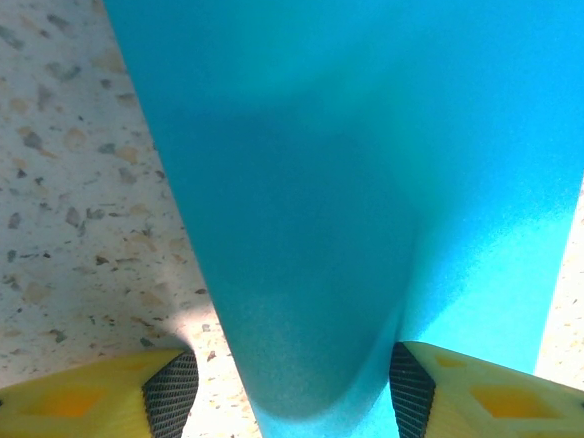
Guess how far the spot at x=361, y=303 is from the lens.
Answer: ~0.091 m.
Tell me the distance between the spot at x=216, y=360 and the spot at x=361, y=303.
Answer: ~0.037 m.
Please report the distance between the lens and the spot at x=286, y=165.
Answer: ~0.070 m.
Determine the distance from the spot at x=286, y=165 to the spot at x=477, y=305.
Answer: ~0.069 m.
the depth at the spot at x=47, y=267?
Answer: ~0.069 m.
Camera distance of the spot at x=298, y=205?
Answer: ~0.075 m.
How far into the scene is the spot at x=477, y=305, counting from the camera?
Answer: ~0.105 m.
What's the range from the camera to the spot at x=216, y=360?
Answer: ~0.092 m.
